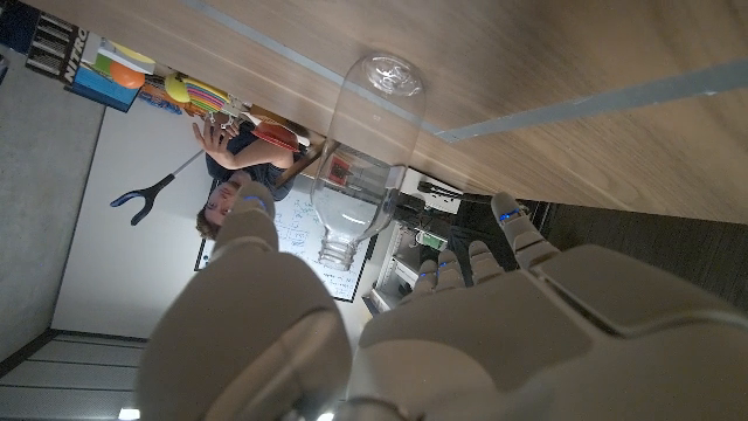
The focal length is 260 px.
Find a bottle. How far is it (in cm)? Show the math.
Position in the image: (375, 126)
Endpoints: (323, 149), (404, 174)
Apparent size = sqrt((404 - 323)^2 + (174 - 149)^2) = 85 px
Real size ≈ 5.9 cm
Depth = focal length * real size / apparent size = 260 * 5.9 / 85 = 18.0 cm
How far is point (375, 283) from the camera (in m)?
2.463
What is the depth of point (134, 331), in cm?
191.8
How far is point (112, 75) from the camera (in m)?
0.710
